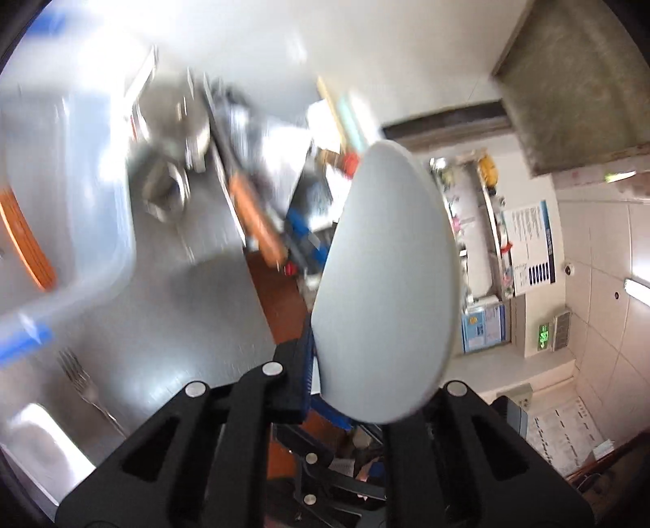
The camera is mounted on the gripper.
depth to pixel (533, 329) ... 208 centimetres
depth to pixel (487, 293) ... 231 centimetres
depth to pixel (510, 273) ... 201 centimetres
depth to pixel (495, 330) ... 279 centimetres
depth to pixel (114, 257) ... 20 centimetres
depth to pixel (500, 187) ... 188 centimetres
